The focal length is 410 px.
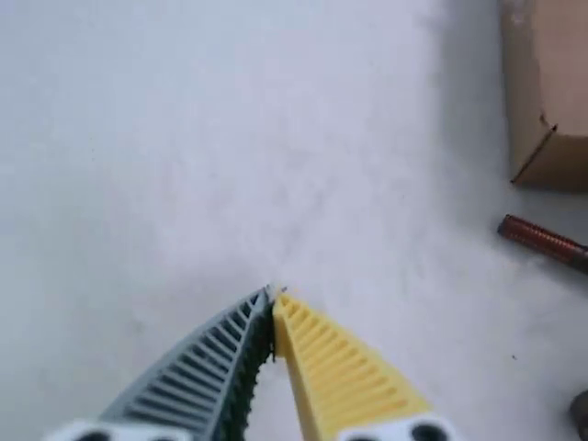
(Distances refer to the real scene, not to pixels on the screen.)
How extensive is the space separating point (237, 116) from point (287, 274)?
82 mm

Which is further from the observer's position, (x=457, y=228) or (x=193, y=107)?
(x=193, y=107)

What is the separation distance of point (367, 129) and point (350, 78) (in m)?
0.030

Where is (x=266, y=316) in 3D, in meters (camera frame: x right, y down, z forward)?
(-0.008, 0.027, 0.117)

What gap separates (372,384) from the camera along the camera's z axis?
0.088 m

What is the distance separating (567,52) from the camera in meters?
0.152

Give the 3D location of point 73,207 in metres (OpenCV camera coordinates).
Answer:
(-0.098, -0.006, 0.186)

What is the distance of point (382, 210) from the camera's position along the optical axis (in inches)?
6.77

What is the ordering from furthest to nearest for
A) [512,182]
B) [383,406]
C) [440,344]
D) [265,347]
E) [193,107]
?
1. [193,107]
2. [512,182]
3. [440,344]
4. [265,347]
5. [383,406]

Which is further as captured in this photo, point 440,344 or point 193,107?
point 193,107

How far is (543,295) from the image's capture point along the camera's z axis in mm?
153

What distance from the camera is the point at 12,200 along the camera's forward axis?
7.47 inches

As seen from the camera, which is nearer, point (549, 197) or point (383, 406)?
point (383, 406)

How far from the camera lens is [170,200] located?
18.3 cm

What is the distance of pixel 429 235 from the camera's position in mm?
166

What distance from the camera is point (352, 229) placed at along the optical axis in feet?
0.558

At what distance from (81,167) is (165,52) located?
0.075m

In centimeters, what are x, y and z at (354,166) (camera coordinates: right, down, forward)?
(2.6, -2.4, 18.2)

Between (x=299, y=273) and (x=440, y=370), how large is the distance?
0.201 ft

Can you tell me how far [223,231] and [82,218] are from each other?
0.064 meters

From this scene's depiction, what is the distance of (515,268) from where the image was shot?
15.8 cm

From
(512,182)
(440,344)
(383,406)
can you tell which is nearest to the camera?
(383,406)
